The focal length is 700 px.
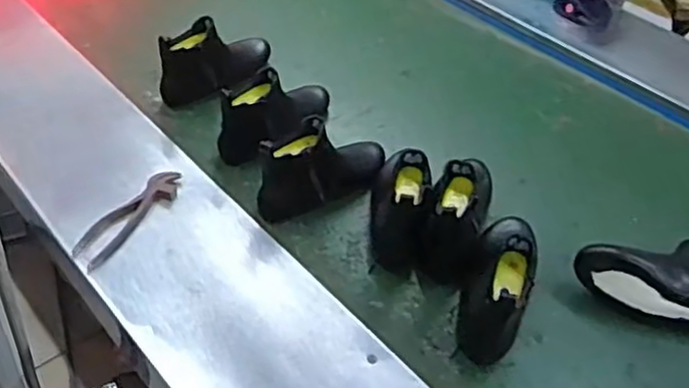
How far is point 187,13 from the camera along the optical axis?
4.650 ft

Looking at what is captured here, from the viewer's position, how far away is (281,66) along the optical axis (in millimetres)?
1312

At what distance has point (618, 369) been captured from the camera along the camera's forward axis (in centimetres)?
89.0

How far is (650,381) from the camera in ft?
2.902

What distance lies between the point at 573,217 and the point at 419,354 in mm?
389

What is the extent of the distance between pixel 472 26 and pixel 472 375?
80.8 cm

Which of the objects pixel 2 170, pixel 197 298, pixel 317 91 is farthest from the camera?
pixel 317 91

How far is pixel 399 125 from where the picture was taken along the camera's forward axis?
4.056ft

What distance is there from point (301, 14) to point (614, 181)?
0.685 metres

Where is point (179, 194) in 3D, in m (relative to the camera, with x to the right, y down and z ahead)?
(-0.239, 0.000, 0.994)

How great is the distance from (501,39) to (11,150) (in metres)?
0.926

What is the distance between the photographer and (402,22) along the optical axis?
142.3 cm

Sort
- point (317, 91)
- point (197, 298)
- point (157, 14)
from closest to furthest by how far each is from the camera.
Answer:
point (197, 298), point (317, 91), point (157, 14)

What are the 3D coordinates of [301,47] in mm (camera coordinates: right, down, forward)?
(-84, -281, 1336)

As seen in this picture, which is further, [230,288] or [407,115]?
[407,115]

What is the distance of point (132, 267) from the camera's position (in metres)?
0.893

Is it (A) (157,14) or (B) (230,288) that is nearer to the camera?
(B) (230,288)

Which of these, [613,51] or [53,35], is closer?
[53,35]

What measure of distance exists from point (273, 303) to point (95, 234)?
25.9cm

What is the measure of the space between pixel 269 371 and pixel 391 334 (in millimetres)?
164

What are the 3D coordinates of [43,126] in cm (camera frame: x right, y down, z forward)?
(-48.6, -10.8, 109.0)

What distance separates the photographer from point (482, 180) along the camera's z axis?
1.063 metres

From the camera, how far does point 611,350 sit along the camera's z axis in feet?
2.984
